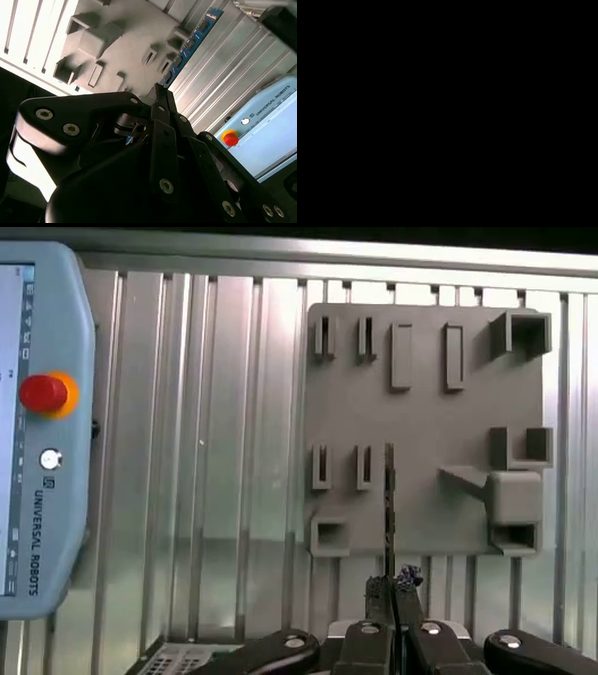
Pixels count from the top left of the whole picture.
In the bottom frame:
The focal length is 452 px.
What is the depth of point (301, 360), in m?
0.394
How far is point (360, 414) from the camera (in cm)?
39.0
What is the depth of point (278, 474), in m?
0.390
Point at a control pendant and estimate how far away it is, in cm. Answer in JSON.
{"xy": [35, 449], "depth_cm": 34.4}
